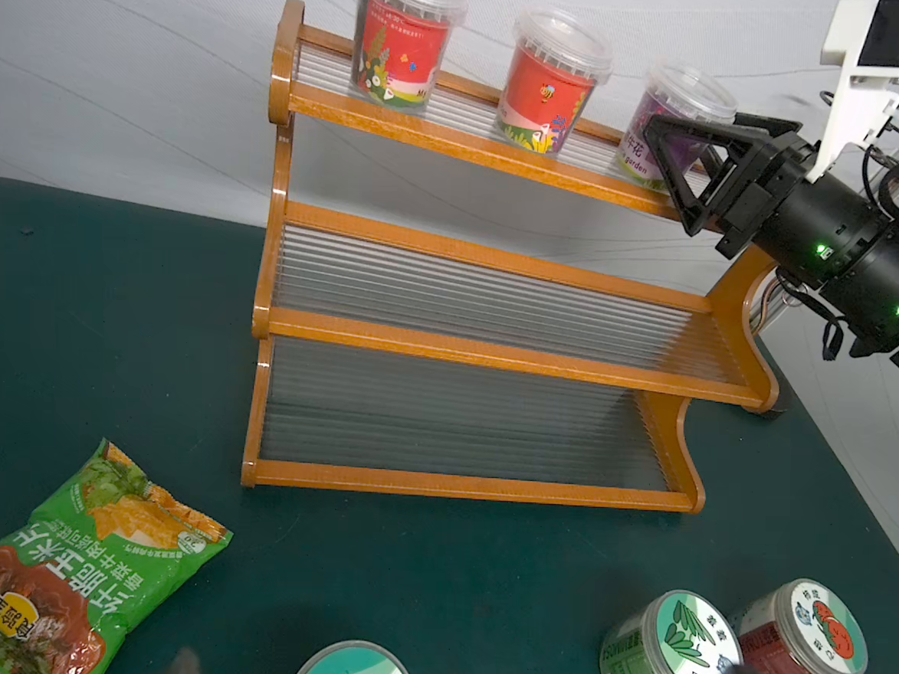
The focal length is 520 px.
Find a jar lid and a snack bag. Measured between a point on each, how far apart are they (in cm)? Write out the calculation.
Jar lid: pixel (556, 37), depth ≈ 32.2 cm
Snack bag: pixel (44, 599), depth ≈ 32.6 cm
Gap in the image plane ≈ 46.1 cm
Depth gap = 32.6 - 32.2 = 0.4 cm
Distance = sqrt(gap in the image plane^2 + depth gap^2) = sqrt(46.1^2 + 0.4^2) = 46.1 cm
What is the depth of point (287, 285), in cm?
40.6
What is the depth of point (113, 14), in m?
0.494
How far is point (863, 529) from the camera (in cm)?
69.9
